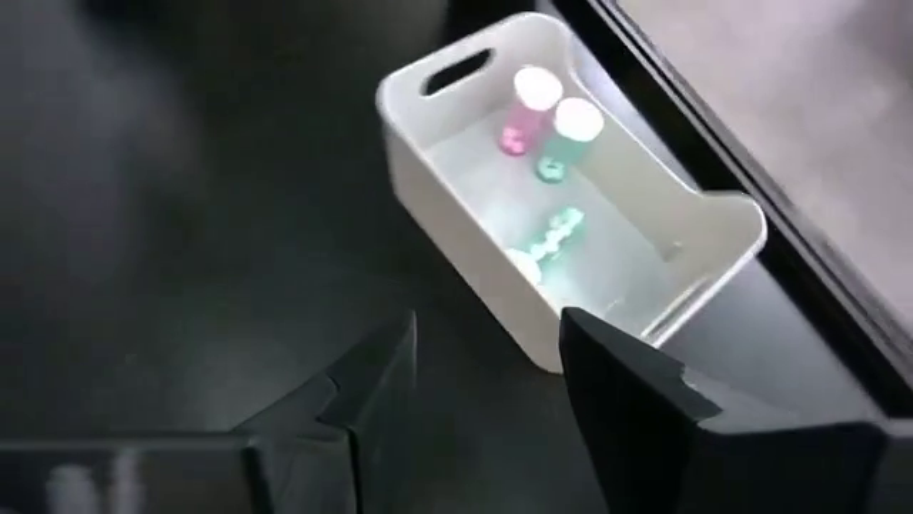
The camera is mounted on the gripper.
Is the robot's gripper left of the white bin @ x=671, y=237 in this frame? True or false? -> True
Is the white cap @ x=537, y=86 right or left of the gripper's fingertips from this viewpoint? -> Right
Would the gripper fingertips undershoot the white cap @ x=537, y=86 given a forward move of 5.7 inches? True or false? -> True
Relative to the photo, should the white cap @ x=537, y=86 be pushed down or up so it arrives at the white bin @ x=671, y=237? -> Down
